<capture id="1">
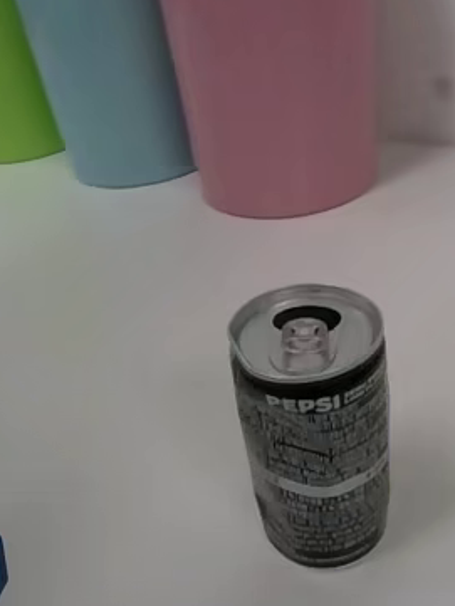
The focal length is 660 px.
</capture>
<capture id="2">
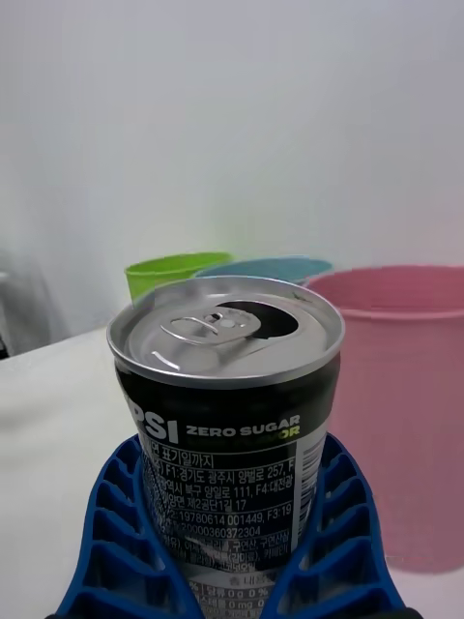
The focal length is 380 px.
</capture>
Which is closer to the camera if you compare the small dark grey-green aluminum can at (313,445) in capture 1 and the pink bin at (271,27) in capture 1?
The small dark grey-green aluminum can

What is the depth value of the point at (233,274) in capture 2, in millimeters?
504 mm

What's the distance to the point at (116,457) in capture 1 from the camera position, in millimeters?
324 mm

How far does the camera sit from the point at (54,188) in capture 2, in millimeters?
1090 mm

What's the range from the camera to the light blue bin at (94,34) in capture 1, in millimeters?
531 mm

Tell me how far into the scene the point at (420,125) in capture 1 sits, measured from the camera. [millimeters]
588 mm

